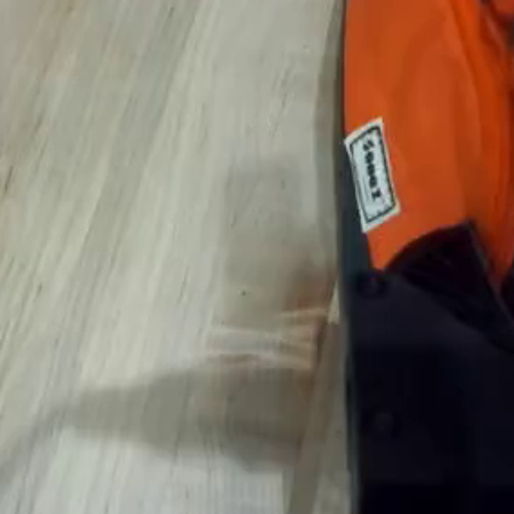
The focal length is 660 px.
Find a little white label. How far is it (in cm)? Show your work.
Position in the image: (365, 141)
Opposite edges: (362, 126), (381, 223)
Apparent span = sqrt((381 - 362)^2 + (223 - 126)^2) = 99 px
Actual span ≈ 3.5 cm
Depth = focal length * actual span / apparent span = 660 * 3.5 / 99 = 23.3 cm
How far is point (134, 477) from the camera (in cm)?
24.7
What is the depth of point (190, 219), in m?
0.280
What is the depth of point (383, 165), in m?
0.228
